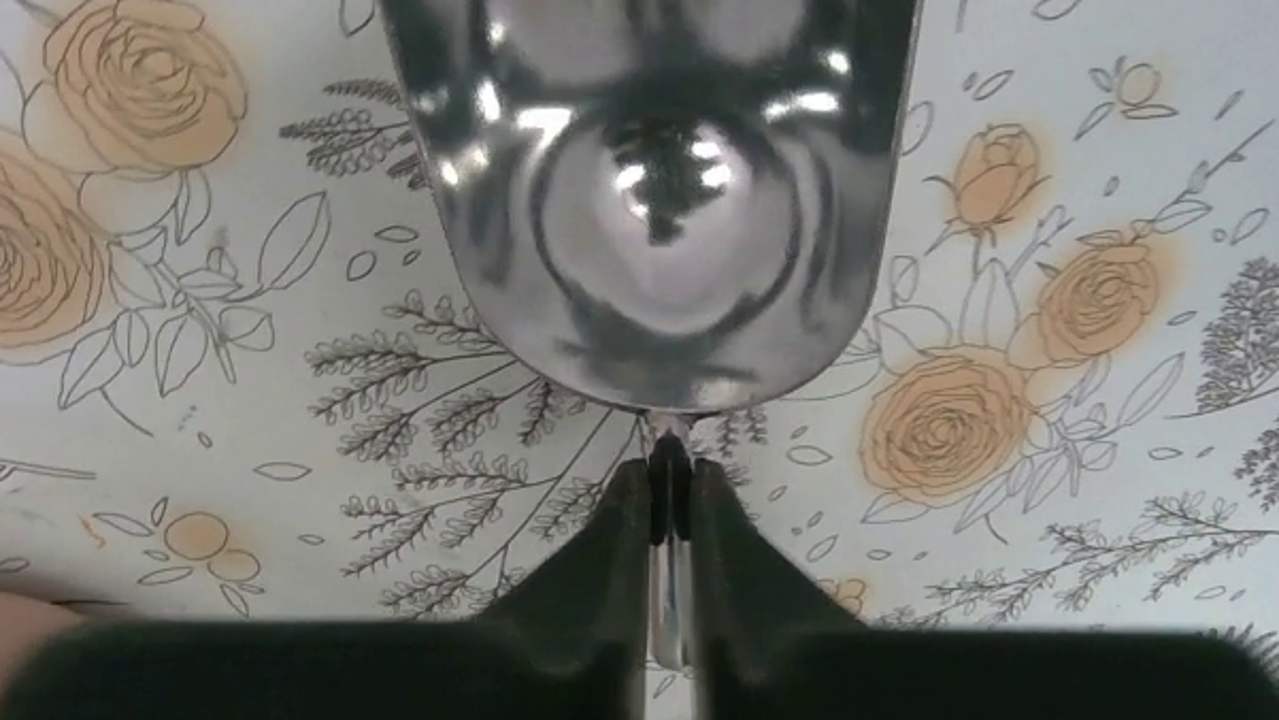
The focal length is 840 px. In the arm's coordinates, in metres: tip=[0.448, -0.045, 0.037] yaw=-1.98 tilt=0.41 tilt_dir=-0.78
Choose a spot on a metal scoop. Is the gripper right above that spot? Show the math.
Metal scoop: pixel (650, 47)
Spot straight below the gripper: (673, 483)
Gap right in the picture ≈ -0.005 m
Gap up in the picture ≈ 0.074 m
Picture right, in the arm's axes = (cos(yaw), sin(yaw)) = (cos(-1.98), sin(-1.98)) = (-0.398, -0.917)
Picture up, in the arm's axes = (-sin(yaw), cos(yaw)) = (0.917, -0.398)
Move = gap right · picture right + gap up · picture up = -0.005 · (-0.398, -0.917) + 0.074 · (0.917, -0.398) = (0.070, -0.025) m
Goal = tip + move = (0.448, -0.045) + (0.070, -0.025) = (0.518, -0.070) m
Distance to move = √(0.070² + (-0.025)²) = 0.074 m
Lined up (within 0.02 m)? 0.074 ≥ 0.02, so no
